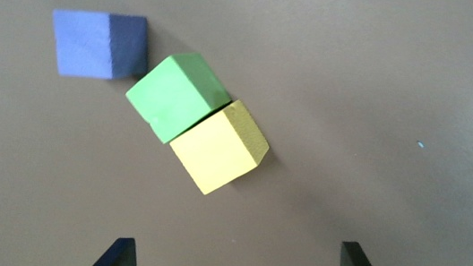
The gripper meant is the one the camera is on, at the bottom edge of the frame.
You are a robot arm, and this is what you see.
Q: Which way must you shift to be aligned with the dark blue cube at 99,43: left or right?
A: left
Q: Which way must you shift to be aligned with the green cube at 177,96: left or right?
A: left
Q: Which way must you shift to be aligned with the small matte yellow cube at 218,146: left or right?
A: left
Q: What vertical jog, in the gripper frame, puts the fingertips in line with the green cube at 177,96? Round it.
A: up: 8 cm
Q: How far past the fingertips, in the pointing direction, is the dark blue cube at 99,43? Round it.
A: 16 cm
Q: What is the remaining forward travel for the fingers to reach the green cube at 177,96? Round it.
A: 15 cm
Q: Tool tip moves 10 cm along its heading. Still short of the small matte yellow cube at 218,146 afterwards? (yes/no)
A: yes
